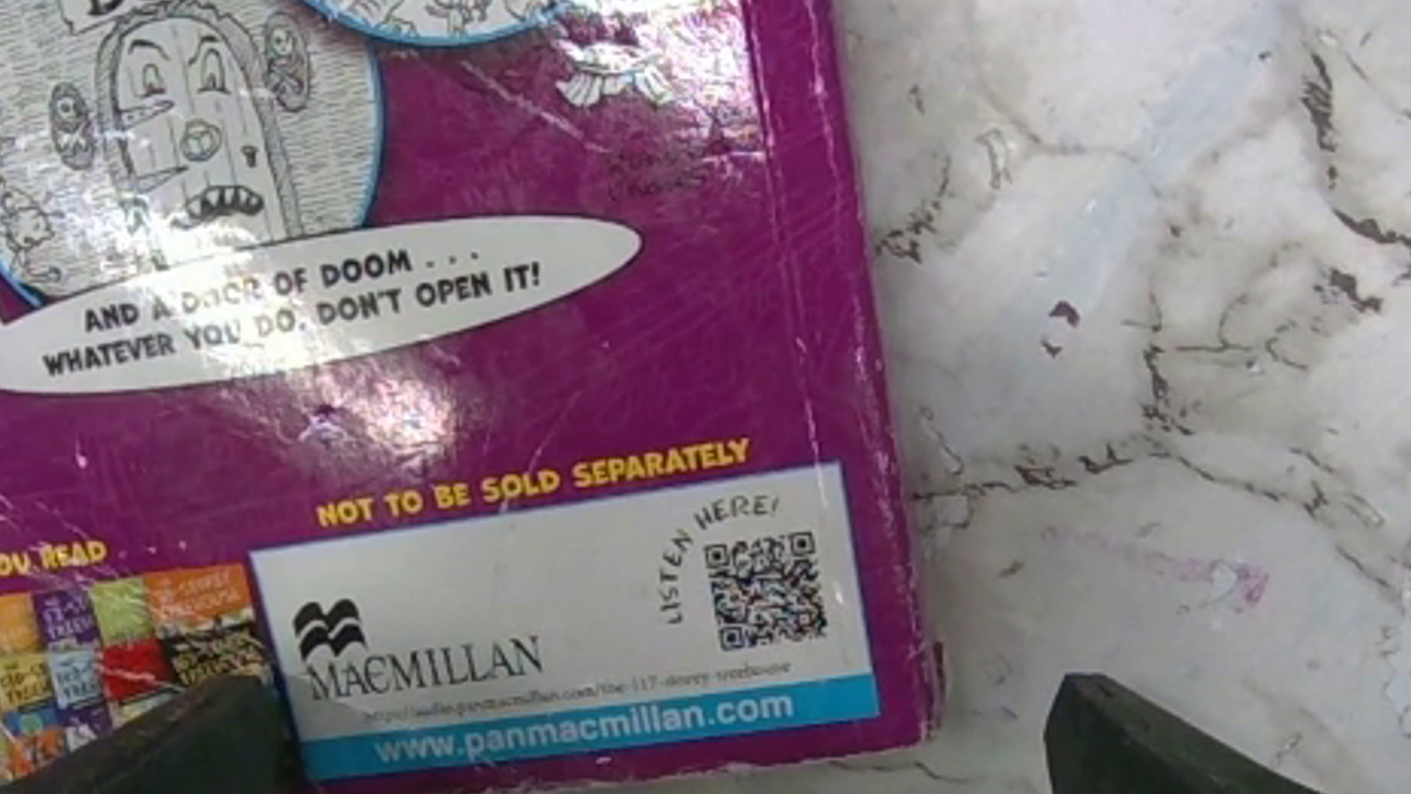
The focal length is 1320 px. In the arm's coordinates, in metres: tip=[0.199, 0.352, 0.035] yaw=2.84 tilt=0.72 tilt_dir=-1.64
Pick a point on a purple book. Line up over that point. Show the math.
Purple book: at (311, 345)
Spot straight below the gripper: (651, 701)
Gap right in the image ≈ -0.036 m
Gap up in the image ≈ 0.039 m
Image right, in the arm's axes = (cos(yaw), sin(yaw)) = (cos(2.84), sin(2.84)) = (-0.955, 0.297)
Image up, in the arm's axes = (-sin(yaw), cos(yaw)) = (-0.297, -0.955)
Move = gap right · image right + gap up · image up = -0.036 · (-0.955, 0.297) + 0.039 · (-0.297, -0.955) = (0.023, -0.048) m
Goal = tip + move = (0.199, 0.352) + (0.023, -0.048) = (0.222, 0.304) m
Distance to move = √(0.023² + (-0.048)²) = 0.053 m
Lined up to begin with (within 0.02 m)? 0.053 ≥ 0.02, so no
